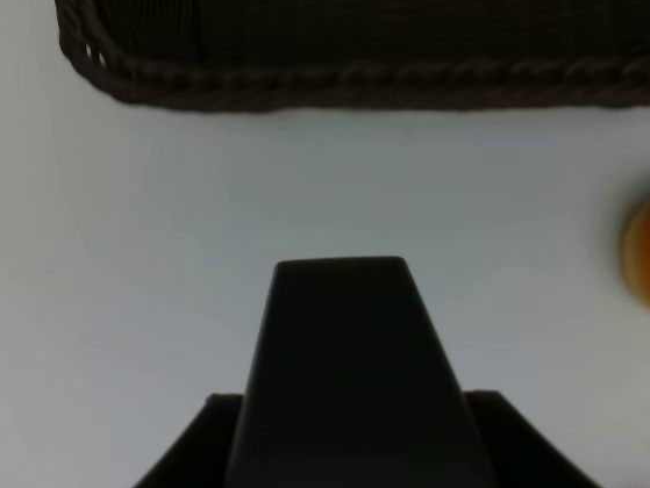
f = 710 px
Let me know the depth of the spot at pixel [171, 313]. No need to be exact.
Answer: 35 cm
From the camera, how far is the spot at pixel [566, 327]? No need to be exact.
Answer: 35 cm
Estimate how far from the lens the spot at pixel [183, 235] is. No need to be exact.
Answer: 35 cm
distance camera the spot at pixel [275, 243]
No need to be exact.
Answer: 35 cm
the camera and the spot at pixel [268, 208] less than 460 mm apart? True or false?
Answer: true
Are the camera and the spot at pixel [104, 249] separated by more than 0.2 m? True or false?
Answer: true
